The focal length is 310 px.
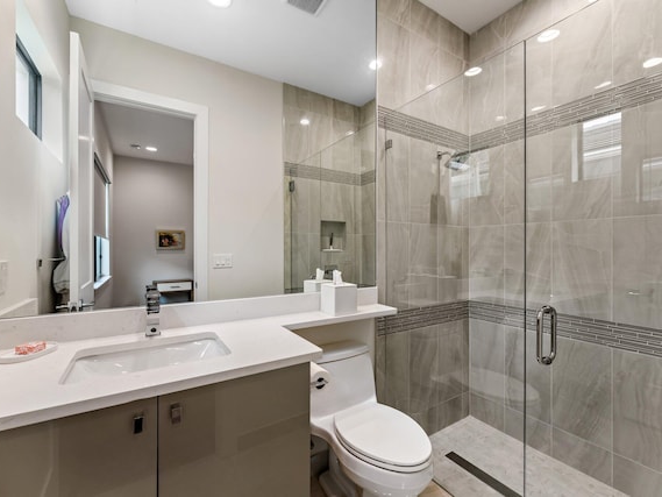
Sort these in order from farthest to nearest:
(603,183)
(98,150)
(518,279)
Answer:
(518,279) → (603,183) → (98,150)

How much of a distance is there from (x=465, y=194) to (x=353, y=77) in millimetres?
1041

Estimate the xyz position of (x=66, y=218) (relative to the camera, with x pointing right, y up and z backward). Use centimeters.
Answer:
(-98, 11, -118)

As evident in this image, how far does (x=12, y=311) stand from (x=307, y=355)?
3.32 ft

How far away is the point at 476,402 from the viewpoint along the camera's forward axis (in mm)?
2077

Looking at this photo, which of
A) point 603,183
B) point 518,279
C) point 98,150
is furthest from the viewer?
point 518,279

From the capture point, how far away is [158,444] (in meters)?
0.84

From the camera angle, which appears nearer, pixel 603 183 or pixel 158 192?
pixel 158 192

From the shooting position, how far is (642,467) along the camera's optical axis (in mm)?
1485

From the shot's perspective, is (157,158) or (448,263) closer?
(157,158)

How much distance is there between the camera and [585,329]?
168cm

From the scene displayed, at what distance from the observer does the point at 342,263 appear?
184 cm

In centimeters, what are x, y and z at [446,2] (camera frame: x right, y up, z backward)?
(76, 161, -203)

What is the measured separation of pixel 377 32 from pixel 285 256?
1452 millimetres

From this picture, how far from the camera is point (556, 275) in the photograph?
70.3 inches

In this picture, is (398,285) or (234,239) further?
(398,285)

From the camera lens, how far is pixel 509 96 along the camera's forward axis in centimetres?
190

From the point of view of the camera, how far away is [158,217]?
1.34 m

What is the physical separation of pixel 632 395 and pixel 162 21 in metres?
2.78

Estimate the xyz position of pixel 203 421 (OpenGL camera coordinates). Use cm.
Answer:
(-36, -49, -89)

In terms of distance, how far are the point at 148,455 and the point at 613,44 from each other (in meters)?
2.59

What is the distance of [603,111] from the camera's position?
1614 millimetres

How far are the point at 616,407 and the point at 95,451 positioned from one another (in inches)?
87.3
